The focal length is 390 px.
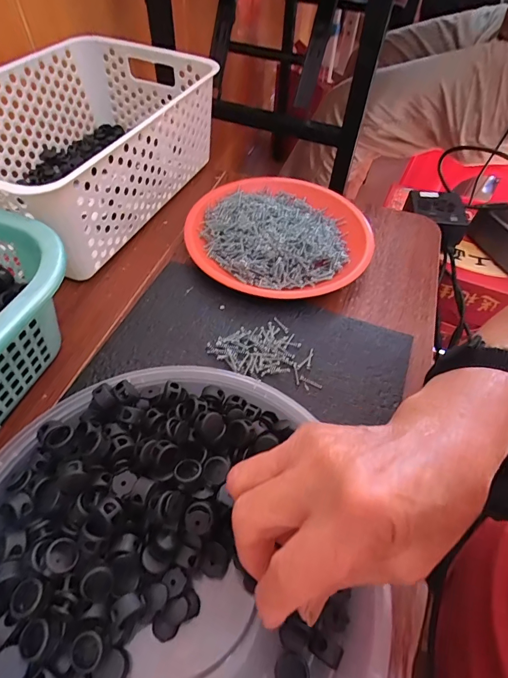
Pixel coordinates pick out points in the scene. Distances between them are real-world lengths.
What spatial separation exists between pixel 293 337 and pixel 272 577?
0.705 feet

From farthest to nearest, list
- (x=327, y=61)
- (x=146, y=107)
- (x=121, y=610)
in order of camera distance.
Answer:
1. (x=327, y=61)
2. (x=146, y=107)
3. (x=121, y=610)

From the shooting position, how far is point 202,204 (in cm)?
43.3

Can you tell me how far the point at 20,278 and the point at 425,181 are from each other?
947 millimetres

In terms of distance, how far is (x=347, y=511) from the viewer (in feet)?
0.471

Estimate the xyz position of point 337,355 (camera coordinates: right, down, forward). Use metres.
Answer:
(0.073, 0.015, 0.340)

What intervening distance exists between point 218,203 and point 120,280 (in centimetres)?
14.0

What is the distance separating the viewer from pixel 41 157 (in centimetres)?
48.1

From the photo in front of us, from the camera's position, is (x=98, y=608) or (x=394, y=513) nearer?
(x=394, y=513)

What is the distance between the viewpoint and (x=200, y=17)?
0.793 m

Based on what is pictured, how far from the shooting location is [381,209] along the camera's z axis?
1.615 ft

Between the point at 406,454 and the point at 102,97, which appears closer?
the point at 406,454

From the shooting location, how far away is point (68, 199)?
0.312m

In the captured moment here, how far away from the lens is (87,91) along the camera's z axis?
1.668ft

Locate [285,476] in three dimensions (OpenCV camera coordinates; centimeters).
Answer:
(1.4, 6.1, 17.1)

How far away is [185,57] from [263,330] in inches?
13.81

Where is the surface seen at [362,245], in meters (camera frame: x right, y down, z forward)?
(0.114, -0.098, 0.405)

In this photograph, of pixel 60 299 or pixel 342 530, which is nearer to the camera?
pixel 342 530

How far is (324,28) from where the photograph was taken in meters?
0.576

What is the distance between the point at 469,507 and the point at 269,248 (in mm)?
286

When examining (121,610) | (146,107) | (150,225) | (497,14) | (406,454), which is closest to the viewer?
(406,454)

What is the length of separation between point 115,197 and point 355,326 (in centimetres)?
25.6

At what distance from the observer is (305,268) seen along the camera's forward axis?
39.5 cm
